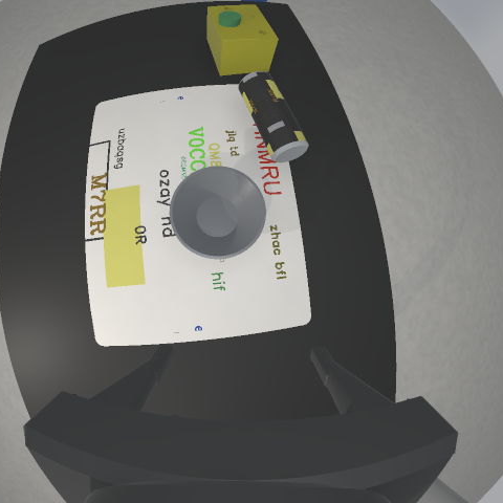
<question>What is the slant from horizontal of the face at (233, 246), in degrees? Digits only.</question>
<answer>48</answer>
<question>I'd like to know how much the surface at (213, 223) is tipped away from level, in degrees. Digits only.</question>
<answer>0</answer>
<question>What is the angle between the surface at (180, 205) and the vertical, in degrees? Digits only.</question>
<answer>41</answer>
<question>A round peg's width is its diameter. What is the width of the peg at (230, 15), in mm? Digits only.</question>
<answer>34</answer>
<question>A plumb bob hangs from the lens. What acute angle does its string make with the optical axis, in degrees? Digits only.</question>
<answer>11</answer>
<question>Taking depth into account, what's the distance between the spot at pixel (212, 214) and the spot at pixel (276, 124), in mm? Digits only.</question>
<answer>139</answer>
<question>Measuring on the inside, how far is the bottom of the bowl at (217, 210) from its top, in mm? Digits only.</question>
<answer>29</answer>
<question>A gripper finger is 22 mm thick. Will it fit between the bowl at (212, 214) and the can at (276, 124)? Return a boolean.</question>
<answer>True</answer>
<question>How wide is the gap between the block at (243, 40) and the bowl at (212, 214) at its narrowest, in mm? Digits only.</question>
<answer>190</answer>
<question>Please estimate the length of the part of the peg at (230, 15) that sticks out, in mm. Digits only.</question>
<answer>13</answer>
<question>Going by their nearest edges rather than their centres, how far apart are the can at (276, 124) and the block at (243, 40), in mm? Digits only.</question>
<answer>46</answer>
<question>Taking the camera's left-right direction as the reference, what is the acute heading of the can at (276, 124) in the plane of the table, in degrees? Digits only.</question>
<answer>70</answer>
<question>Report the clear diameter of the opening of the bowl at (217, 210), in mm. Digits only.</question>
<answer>102</answer>
